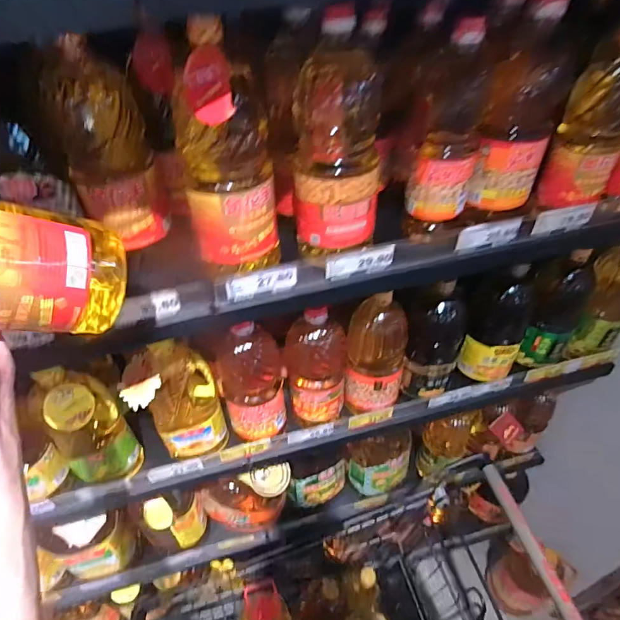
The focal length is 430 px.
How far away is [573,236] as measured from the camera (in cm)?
70.0

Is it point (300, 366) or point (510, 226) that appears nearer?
point (510, 226)

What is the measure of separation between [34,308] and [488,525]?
4.566ft

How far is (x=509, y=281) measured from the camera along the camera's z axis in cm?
76.3

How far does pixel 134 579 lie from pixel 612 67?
1.28 m

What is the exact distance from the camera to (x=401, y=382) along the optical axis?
2.701 ft

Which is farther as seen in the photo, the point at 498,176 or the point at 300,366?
the point at 300,366

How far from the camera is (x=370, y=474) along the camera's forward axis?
40.12 inches

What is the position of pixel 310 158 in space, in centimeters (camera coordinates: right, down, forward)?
(-0.2, -18.0, 53.6)

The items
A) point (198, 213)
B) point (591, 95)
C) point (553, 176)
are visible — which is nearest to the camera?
point (198, 213)

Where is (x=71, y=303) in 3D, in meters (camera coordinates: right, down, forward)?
(-0.212, -0.005, 0.366)

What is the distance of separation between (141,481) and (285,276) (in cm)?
47.1

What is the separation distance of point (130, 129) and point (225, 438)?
1.749 feet

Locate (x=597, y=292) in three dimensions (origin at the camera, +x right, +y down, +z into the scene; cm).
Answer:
(53.5, -2.8, 85.4)

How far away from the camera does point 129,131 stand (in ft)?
1.74

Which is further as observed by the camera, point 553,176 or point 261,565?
point 261,565

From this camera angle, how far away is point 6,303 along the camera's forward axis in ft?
1.08

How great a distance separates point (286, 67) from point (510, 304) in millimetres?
510

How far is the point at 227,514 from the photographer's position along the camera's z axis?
94.6cm

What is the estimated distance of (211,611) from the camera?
943 millimetres

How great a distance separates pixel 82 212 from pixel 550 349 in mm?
852

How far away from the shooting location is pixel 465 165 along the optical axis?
57.4 cm

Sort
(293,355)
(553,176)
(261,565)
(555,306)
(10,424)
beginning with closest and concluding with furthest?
(10,424), (553,176), (293,355), (555,306), (261,565)
